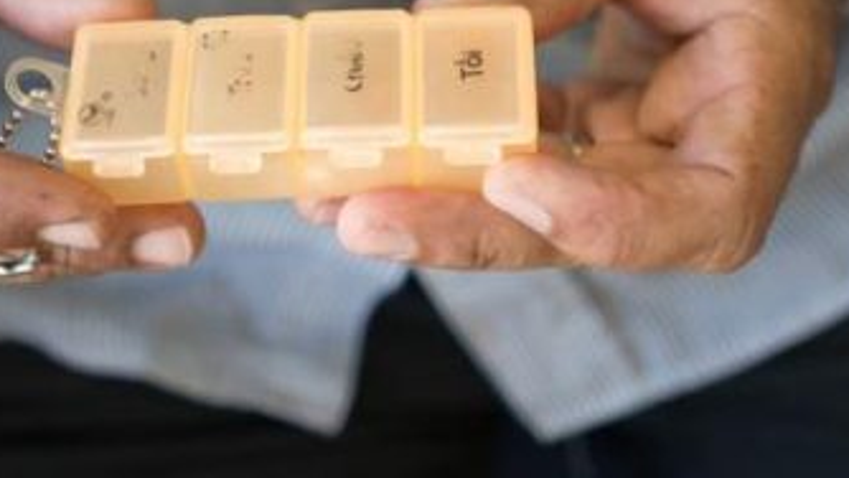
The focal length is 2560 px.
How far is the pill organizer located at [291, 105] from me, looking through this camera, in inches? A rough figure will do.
approximately 25 in
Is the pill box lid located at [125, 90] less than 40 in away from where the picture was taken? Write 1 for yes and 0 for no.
1
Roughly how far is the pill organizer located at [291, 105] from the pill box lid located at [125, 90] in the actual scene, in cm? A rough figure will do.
approximately 4 cm
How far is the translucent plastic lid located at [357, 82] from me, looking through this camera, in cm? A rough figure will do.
approximately 64 cm
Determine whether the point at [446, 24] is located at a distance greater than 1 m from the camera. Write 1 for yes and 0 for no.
0
